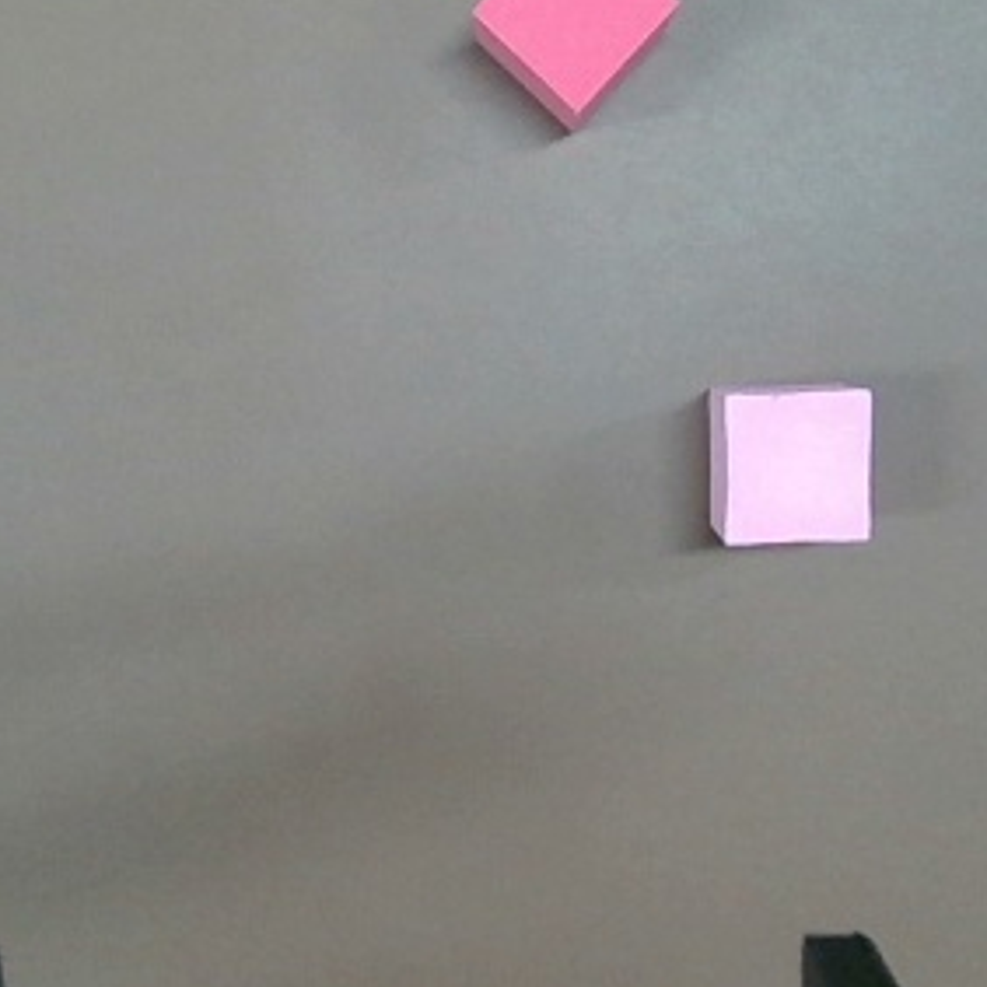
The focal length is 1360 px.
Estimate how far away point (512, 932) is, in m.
0.646
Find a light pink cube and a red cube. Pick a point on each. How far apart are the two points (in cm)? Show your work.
Light pink cube: pixel (796, 463), depth: about 56.4 cm
Red cube: pixel (579, 12), depth: about 54.8 cm
Difference across the image: about 20.4 cm
Depth difference = 56.4 - 54.8 = 1.6 cm
Total distance = sqrt(difference across the image^2 + depth difference^2) = sqrt(20.4^2 + 1.6^2) = 20.5 cm
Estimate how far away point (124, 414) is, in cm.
62.4
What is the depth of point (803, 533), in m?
0.567
